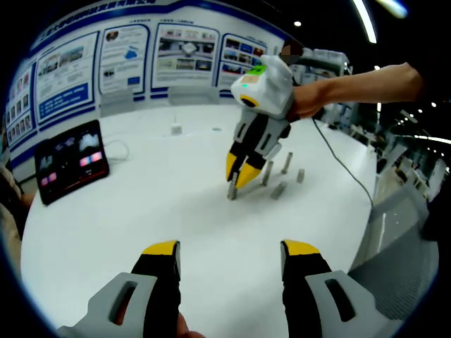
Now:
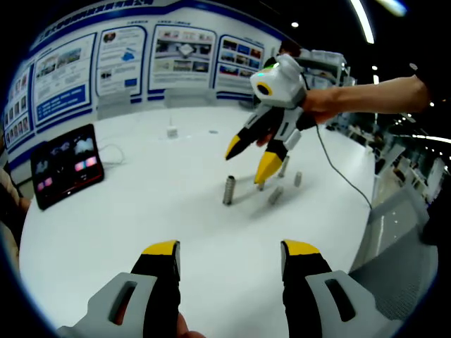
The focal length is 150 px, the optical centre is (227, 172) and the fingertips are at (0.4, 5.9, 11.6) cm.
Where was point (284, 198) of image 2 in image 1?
[287, 194]
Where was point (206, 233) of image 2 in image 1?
[209, 229]
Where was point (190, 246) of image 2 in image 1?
[191, 244]
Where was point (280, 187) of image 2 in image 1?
[283, 183]
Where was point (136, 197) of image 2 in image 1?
[141, 193]
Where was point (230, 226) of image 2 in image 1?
[232, 223]
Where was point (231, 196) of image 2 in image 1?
[235, 191]
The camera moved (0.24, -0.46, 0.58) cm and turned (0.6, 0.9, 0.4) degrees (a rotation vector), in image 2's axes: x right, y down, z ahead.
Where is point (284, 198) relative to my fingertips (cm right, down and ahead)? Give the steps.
Match in image 1: (287, 194)
Lens distortion: small
Without the rotation = (287, 194) rotated by (-0.6, -0.9, -0.4) degrees = (285, 195)
Parallax in y = 195 - 198 = -3 px, too small to triangulate
Depth by eye ≈ 29.4 cm
Right of the camera ≈ 11.8 cm
Down from the camera ≈ 5.4 cm
Offset = (right, down, depth) - fingertips = (11.8, 5.4, 29.4) - (0.4, 5.9, 11.6) = (11.4, -0.5, 17.8) cm
Between the fingers? no
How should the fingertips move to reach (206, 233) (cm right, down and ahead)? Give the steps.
Match in image 1: (209, 229)
Lens distortion: small
Without the rotation = (209, 229) rotated by (-0.6, -0.9, -0.4) degrees = (207, 231)
Parallax in y = 231 - 233 = -2 px, too small to triangulate
Depth by eye ≈ 20.6 cm
Right of the camera ≈ -3.2 cm
Down from the camera ≈ 8.9 cm
Offset = (right, down, depth) - fingertips = (-3.2, 8.9, 20.6) - (0.4, 5.9, 11.6) = (-3.6, 3.0, 9.0) cm
Between the fingers? no
